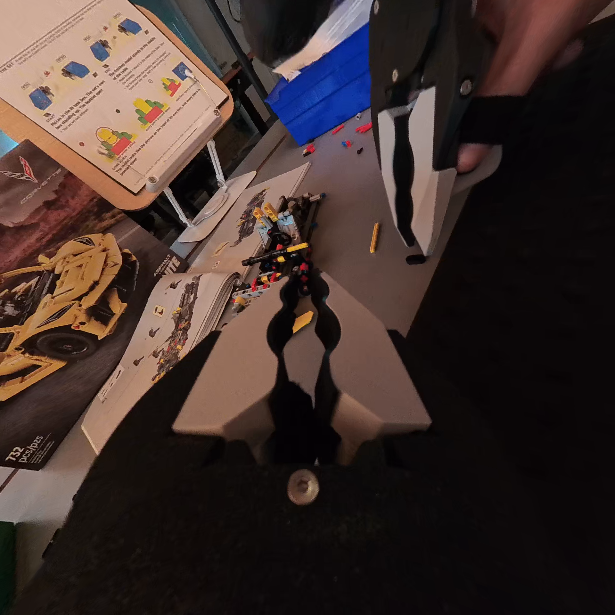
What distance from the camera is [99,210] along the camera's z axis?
40.5 cm

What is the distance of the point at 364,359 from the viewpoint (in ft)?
0.275

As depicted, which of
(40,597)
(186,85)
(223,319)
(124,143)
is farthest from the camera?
(186,85)

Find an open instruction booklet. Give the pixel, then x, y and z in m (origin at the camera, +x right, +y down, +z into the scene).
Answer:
(173,332), at (-0.192, 0.036, 0.369)

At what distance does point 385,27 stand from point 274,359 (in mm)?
204

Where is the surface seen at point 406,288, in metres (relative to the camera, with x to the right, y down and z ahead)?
(0.080, -0.015, 0.209)

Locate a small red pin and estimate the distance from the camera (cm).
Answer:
(303, 269), 14.4 cm

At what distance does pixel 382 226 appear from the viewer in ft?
0.875

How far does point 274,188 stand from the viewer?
485 millimetres

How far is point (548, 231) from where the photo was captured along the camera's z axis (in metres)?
0.153

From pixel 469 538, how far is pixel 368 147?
1.441 ft

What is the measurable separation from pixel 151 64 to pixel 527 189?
0.638 m

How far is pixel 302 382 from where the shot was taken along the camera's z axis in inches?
8.40

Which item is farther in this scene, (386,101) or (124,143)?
(124,143)

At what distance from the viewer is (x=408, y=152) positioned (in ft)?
0.615

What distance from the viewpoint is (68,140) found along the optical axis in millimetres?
417

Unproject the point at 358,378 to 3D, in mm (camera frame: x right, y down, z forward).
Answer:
(15, 21, 77)

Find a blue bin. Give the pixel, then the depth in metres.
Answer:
(326, 90), 0.448 metres

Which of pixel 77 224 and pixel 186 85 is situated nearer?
pixel 77 224

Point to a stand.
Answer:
(213, 163)

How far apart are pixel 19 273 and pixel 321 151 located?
1.618 feet
